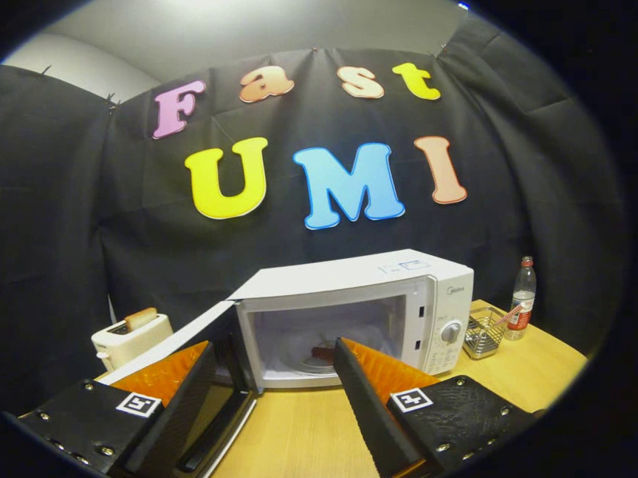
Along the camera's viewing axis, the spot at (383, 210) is 759 millimetres out.
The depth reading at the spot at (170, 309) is 692 millimetres.
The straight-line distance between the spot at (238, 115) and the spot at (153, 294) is 827 millimetres.
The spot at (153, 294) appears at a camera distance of 687 millimetres.
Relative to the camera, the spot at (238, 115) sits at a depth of 764 millimetres.
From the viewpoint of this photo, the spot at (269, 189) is 753 millimetres away.
